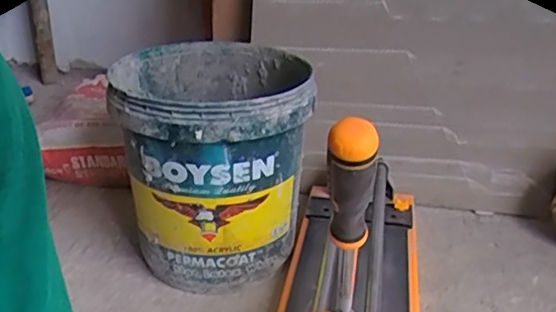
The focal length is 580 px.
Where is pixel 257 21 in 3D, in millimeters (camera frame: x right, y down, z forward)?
(-38, -254, 1087)

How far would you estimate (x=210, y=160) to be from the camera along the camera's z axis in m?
0.756

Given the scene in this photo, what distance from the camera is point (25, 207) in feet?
1.030

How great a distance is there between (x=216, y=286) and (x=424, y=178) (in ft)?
1.689

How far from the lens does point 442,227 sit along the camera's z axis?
1.027 meters

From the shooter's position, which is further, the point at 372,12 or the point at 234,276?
the point at 372,12

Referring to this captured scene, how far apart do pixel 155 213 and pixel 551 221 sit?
2.264 ft

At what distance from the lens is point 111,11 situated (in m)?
1.537

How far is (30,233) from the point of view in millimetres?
320

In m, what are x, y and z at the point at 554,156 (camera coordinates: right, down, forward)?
(0.493, 0.001, 1.028)

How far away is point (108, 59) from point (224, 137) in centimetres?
95.2

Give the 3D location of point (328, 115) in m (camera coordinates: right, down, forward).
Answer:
(0.093, -0.075, 1.060)

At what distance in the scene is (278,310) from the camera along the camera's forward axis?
0.829 m

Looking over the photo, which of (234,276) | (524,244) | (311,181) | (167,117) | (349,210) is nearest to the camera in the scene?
(349,210)

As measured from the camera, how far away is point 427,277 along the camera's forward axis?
955 millimetres

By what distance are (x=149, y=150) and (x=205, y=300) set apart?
0.252 meters

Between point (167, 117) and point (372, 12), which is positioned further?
point (372, 12)

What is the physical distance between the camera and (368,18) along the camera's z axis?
1033 millimetres

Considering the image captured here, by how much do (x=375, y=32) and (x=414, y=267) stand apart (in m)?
0.417

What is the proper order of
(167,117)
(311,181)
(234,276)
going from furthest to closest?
(311,181)
(234,276)
(167,117)

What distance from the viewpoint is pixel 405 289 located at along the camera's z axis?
0.857 m

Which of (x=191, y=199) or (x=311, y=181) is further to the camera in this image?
(x=311, y=181)

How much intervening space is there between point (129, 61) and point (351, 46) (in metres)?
0.415
